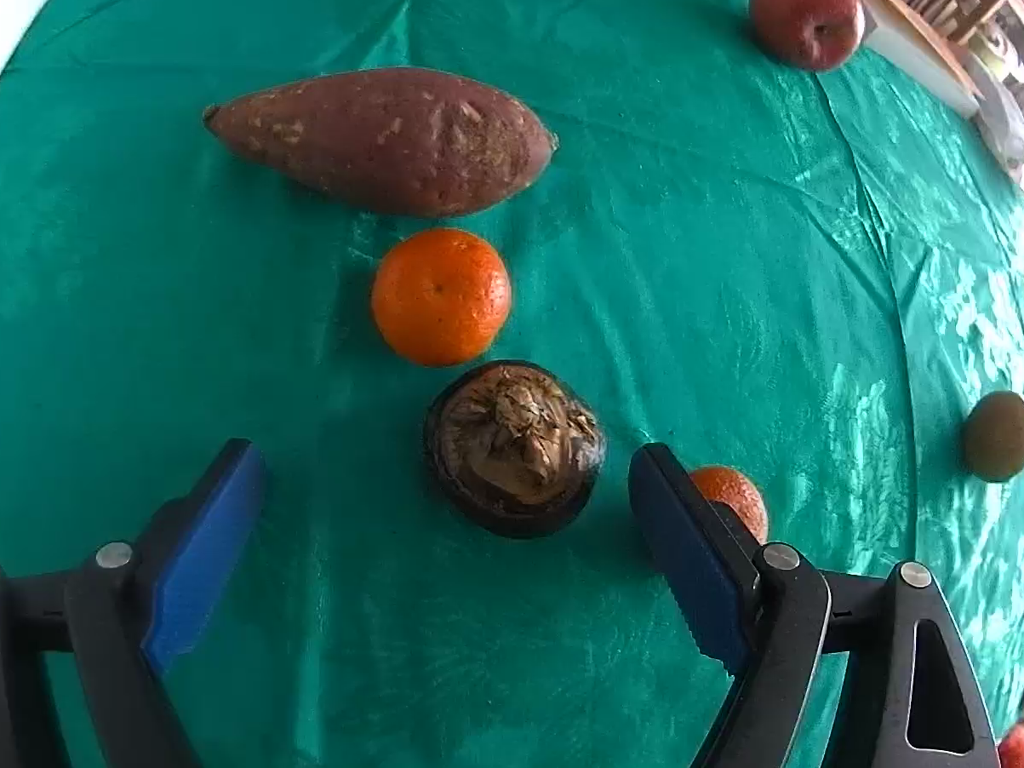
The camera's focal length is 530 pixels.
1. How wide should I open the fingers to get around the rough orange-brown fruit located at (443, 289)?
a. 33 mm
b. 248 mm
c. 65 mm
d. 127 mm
a. 33 mm
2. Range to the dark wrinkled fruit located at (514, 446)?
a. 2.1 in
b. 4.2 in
b. 4.2 in
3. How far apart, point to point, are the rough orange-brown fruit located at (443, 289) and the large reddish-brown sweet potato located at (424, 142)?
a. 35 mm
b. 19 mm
a. 35 mm
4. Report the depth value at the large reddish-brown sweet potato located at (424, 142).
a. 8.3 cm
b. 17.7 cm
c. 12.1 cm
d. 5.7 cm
c. 12.1 cm
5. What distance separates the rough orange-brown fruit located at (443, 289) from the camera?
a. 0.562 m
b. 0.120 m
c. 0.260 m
b. 0.120 m
